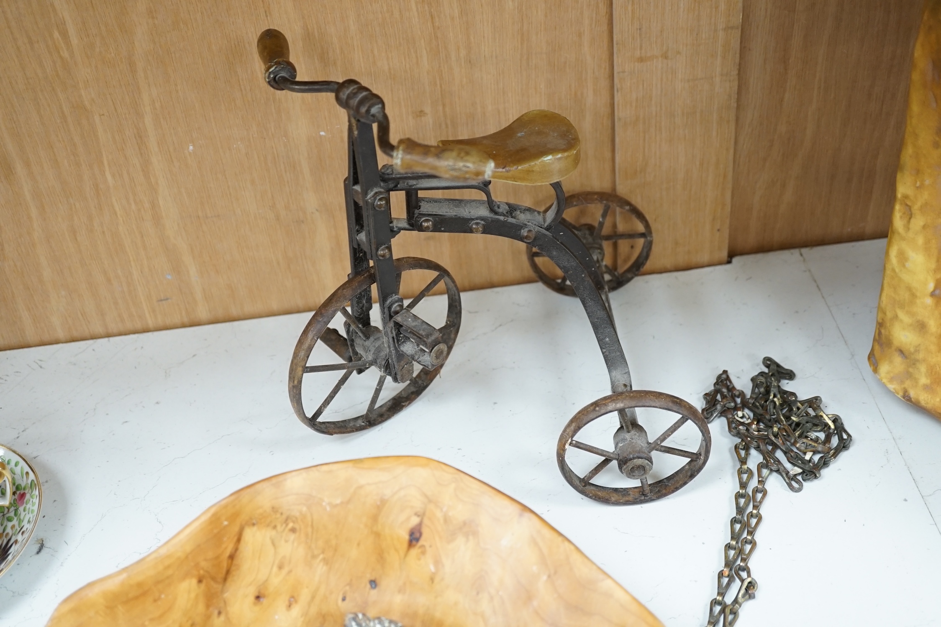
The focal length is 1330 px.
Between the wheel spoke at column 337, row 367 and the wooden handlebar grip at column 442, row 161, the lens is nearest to the wooden handlebar grip.
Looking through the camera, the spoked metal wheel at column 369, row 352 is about 1000 millimetres away.
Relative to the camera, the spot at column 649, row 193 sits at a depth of 1141 millimetres.
